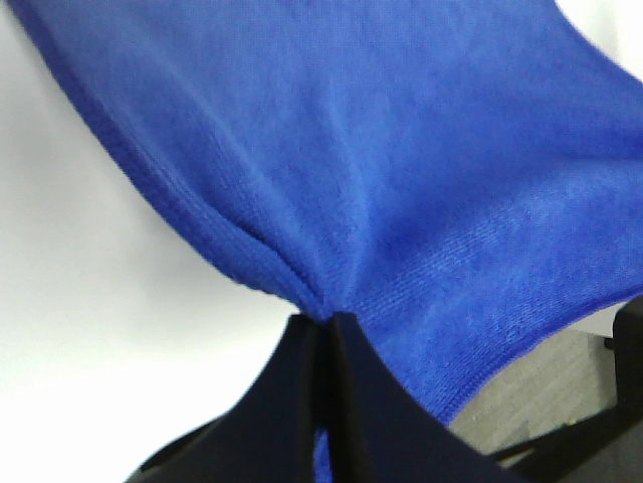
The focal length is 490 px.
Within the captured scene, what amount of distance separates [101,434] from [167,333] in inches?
1.66

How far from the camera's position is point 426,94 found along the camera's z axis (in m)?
0.277

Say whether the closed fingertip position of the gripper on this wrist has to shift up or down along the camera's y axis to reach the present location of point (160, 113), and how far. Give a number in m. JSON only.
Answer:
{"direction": "up", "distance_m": 0.071}

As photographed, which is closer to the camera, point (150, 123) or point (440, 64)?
point (150, 123)

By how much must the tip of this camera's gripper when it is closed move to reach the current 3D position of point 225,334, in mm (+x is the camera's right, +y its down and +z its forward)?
(-41, 18, 96)

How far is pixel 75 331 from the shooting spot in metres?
0.181

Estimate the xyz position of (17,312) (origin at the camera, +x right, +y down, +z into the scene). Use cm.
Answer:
(-10.2, 3.1, 16.9)

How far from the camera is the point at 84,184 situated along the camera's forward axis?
0.590ft

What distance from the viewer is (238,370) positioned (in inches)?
8.72

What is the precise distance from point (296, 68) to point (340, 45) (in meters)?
0.029

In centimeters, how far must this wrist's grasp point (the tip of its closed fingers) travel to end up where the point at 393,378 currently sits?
3.6

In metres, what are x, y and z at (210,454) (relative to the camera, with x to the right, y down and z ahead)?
(-0.014, 0.030, 0.065)

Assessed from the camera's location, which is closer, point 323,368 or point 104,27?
point 323,368

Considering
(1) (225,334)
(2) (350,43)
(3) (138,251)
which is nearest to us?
(3) (138,251)

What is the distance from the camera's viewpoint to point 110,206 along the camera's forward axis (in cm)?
18.5

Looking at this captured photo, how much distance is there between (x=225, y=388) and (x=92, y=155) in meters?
0.112

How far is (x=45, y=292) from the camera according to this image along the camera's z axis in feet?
0.571

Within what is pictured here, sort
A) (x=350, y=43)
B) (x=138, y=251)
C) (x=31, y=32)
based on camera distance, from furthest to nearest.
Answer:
1. (x=350, y=43)
2. (x=138, y=251)
3. (x=31, y=32)

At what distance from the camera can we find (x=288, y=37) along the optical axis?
0.745 feet

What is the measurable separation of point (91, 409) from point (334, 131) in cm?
15.3

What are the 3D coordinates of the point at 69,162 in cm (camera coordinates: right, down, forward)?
(-8.8, -2.0, 17.7)

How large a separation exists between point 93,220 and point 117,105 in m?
0.043

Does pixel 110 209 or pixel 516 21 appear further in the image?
pixel 516 21

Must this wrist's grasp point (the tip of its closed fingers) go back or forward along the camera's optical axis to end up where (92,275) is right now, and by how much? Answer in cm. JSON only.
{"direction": "forward", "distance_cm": 6.2}

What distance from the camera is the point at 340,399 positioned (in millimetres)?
88

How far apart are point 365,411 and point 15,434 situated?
0.497 ft

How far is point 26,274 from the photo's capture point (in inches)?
6.70
